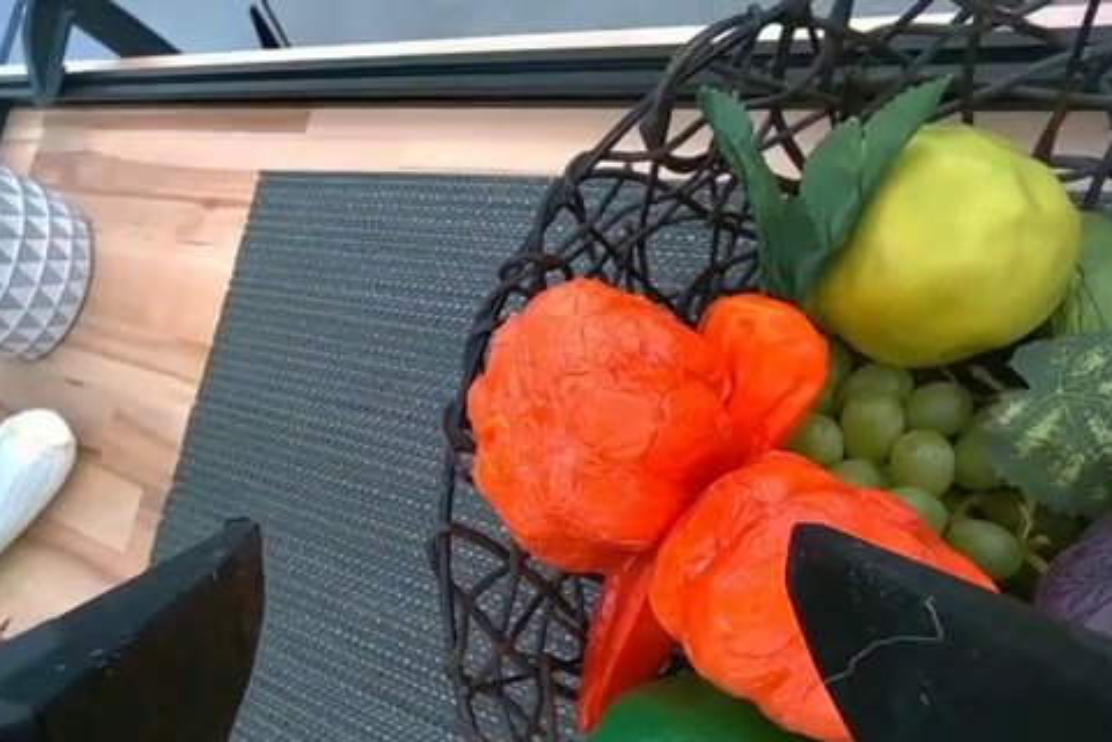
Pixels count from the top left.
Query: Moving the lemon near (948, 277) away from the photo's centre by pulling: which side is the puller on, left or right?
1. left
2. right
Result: 2. right
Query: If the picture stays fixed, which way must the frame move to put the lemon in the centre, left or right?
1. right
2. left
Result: 1. right
